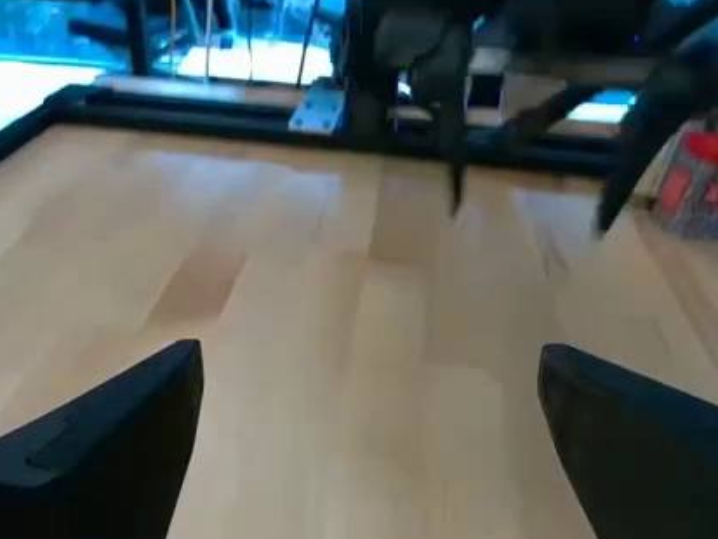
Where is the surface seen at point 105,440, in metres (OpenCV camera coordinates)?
(-0.031, 0.021, 0.065)

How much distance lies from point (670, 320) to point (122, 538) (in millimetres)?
437

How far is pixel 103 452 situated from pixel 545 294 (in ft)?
1.344

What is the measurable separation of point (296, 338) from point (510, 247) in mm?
213

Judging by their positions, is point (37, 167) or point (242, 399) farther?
point (37, 167)

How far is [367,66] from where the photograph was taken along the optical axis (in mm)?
570

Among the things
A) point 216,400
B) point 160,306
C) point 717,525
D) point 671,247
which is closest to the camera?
point 717,525

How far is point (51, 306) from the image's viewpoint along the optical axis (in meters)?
0.374

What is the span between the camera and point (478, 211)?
534 mm

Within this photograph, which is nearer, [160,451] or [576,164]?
[160,451]

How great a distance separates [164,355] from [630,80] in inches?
11.15

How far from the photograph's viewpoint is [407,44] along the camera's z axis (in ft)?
0.956

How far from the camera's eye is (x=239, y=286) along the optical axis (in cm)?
41.4

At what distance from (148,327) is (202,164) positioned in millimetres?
249

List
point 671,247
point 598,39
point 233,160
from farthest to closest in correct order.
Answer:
point 233,160, point 671,247, point 598,39

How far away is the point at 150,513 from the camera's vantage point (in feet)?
0.258

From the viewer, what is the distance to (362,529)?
10.67 inches

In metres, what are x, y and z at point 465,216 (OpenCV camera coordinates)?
(0.095, -0.048, 0.523)

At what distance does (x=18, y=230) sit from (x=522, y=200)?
456 mm

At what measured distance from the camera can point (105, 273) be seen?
1.346 feet

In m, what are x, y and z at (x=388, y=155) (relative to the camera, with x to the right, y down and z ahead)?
(0.030, -0.123, 0.614)

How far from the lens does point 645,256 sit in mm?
494

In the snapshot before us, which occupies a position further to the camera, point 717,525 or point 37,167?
point 37,167
